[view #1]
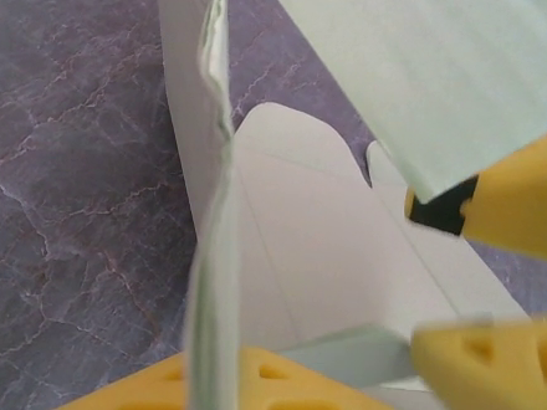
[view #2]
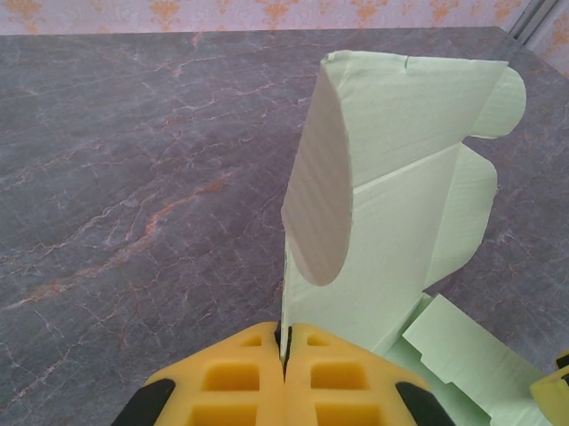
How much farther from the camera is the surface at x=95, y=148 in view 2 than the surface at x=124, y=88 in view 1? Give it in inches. 2.3 inches
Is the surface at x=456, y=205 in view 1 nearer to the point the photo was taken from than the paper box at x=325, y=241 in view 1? Yes
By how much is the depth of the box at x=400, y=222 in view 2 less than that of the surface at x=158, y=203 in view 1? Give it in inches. 3.1 inches
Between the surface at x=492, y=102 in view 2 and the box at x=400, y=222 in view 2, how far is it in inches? 2.8 inches
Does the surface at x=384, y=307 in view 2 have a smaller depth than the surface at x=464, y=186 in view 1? No
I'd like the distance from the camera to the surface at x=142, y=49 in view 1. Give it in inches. 10.2 inches
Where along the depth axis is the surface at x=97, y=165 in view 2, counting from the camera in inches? 11.3 inches
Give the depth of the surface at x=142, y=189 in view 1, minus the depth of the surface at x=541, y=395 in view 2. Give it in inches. 2.0 inches
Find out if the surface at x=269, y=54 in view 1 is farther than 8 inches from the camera Yes
